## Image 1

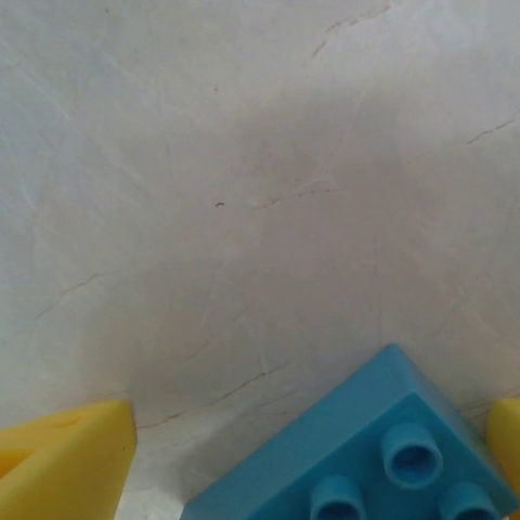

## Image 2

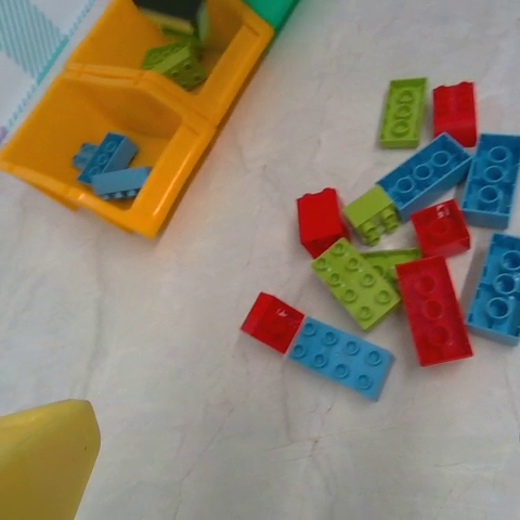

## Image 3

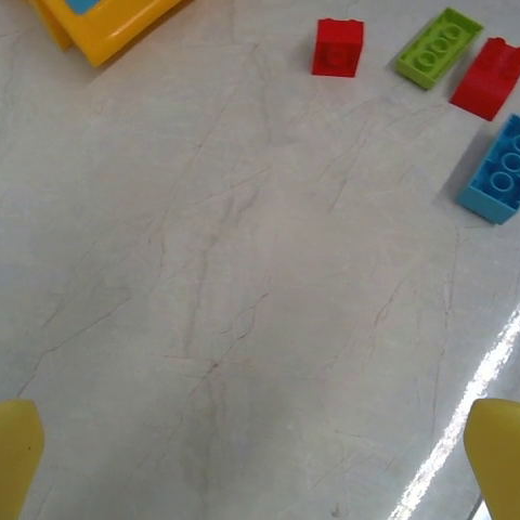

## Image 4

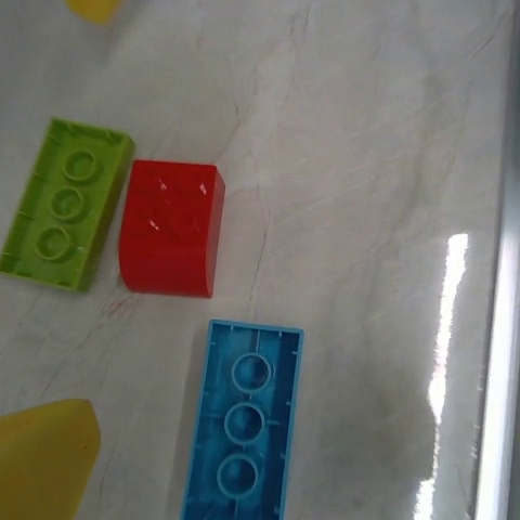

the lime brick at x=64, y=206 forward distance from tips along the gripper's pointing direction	0.089 meters.
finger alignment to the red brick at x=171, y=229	0.048 meters to the left, 0.017 meters up.
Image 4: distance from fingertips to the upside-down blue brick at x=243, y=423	0.052 meters.
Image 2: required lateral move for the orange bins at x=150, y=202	Left.
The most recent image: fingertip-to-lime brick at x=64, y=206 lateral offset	0.094 meters to the left.
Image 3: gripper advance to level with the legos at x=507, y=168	0.185 meters.
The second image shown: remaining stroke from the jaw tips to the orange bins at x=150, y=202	0.283 meters.
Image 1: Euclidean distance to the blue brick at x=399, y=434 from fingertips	0.026 meters.
